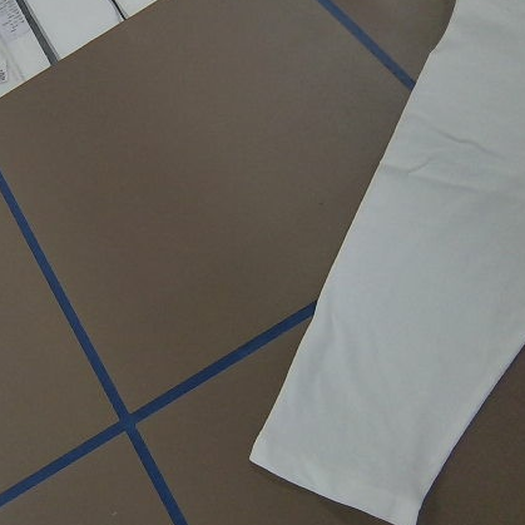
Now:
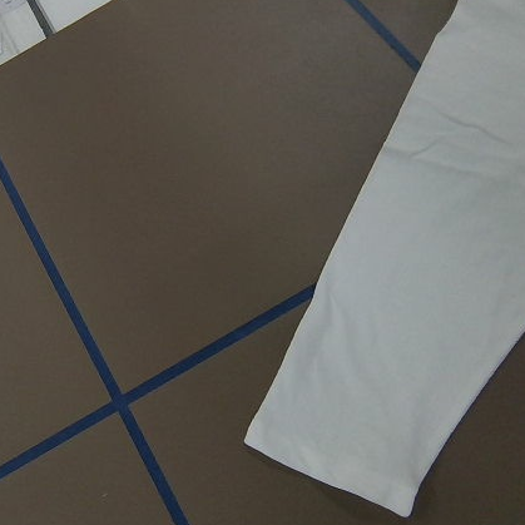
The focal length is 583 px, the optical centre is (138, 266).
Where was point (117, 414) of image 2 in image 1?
[124, 433]
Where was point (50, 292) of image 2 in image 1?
[58, 314]
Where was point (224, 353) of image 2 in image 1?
[228, 372]
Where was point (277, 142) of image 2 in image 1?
[276, 162]
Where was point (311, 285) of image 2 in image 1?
[312, 302]
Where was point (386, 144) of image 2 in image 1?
[383, 162]
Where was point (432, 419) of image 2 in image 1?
[435, 433]
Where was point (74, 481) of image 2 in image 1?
[84, 500]
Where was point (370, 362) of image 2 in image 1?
[371, 378]
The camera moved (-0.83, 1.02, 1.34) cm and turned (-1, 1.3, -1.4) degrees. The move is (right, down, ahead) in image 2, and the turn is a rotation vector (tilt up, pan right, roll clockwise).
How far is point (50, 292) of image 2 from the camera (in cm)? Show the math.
Match in image 1: (58, 314)
Lens distortion: small
Without the rotation = (58, 314) rotated by (1, -1.3, 1.4) degrees = (44, 302)
Disparity in y = 302 - 292 = 10 px
Pixels from centre = 302 - 266 = 36 px
Depth = (focal length × move down - pixels from centre × move ahead) / disparity = (583 × 1.02 - 36 × 1.34) / 10 = (594.66 - 48.24) / 10 = 546.42 / 10 = 54.6 cm
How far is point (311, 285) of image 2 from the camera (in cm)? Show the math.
Match in image 1: (312, 302)
Lens distortion: small
Without the rotation = (312, 302) rotated by (1, -1.3, 1.4) degrees = (297, 296)
Disparity in x = 297 - 311 = -14 px
Pixels from centre = 297 - 138 = 159 px
Depth = (focal length × move right - pixels from centre × move ahead) / disparity = (583 × (-0.83) - 159 × 1.34) / (-14) = (-483.89 - 213.06) / (-14) = -696.95 / (-14) = 49.8 cm
